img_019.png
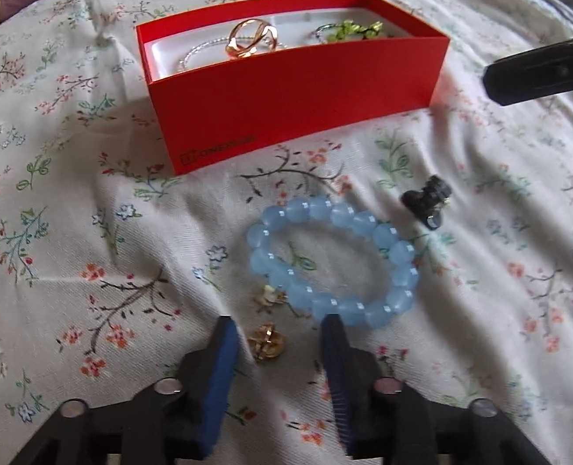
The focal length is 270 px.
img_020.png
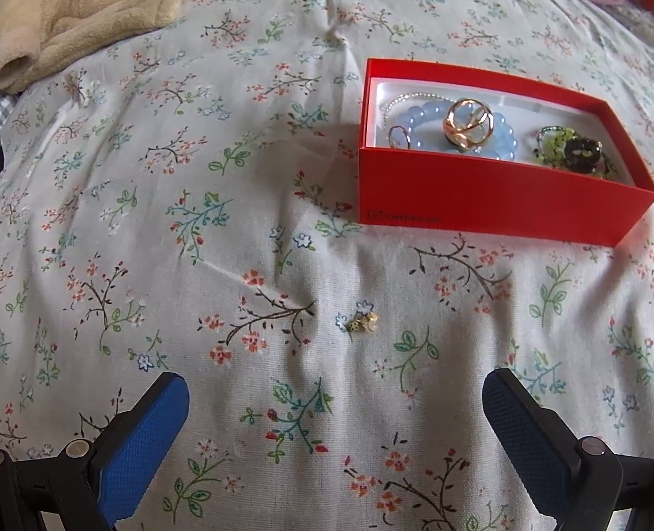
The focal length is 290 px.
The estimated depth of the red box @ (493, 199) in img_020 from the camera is 16.0 cm.
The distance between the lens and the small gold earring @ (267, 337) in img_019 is 12.0 cm.
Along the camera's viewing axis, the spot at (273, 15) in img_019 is 19.1 cm out.
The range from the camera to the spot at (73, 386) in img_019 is 10.1 cm.
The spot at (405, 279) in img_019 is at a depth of 13.3 cm.
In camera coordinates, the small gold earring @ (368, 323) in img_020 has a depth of 16.8 cm.
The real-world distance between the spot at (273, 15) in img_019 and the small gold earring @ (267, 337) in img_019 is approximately 21.0 cm.
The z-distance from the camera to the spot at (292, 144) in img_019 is 17.1 cm.
